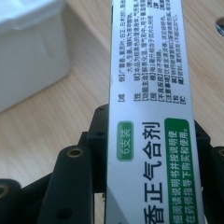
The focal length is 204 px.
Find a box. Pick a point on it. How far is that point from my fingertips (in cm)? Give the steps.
Where the fingertips would meet: pixel (135, 123), depth ≈ 11.2 cm
Box: pixel (150, 70), depth ≈ 7.8 cm
Ahead = object depth − fingertip depth = 7.8 − 11.2 = -3.4 cm
Right of the fingertips ≈ 0.3 cm
Down from the fingertips ≈ -2.2 cm
Total distance = √(ahead² + right² + down²) = √((-3.4)² + 0.3² + (-2.2)²) = 4.1 cm
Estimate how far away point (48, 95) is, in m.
0.265
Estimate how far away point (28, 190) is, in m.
0.066
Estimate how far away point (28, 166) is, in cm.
23.0
